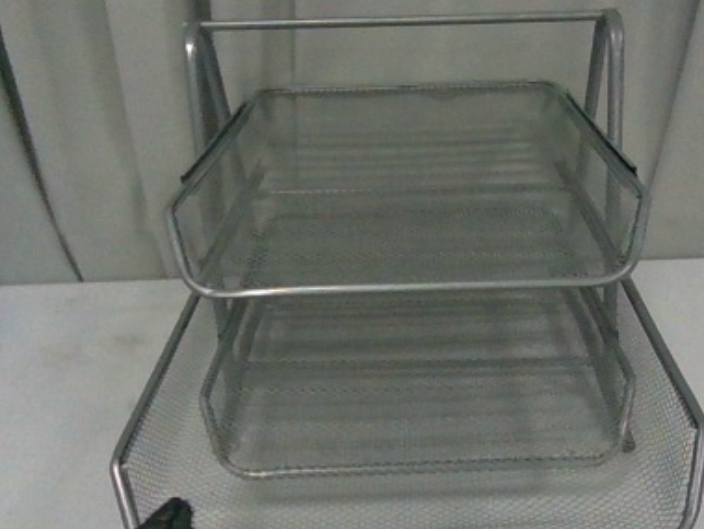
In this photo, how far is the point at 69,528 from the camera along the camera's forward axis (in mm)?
456

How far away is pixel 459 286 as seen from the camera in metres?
0.385

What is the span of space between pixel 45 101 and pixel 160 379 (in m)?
0.374

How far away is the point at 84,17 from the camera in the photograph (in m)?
0.640

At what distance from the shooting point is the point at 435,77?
0.667 metres

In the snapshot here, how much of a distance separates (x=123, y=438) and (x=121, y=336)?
33.4 centimetres

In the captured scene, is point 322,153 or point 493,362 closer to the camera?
point 493,362

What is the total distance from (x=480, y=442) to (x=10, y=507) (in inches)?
12.33

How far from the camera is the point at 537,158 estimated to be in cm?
70.1

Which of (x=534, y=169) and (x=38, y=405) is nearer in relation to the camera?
(x=38, y=405)

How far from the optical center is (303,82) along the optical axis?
2.196 ft

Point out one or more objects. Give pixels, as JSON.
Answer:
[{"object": "rack", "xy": [405, 292]}]

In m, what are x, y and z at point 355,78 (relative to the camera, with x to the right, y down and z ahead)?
(0.004, -0.162, 0.668)

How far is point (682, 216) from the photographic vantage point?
27.90 inches

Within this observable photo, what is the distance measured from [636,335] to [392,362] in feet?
0.749

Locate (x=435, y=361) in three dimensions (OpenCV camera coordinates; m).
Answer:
(0.068, 0.079, 0.595)

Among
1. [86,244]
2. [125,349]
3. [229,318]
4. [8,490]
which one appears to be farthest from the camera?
[86,244]

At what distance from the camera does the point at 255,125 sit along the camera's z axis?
66.4 centimetres
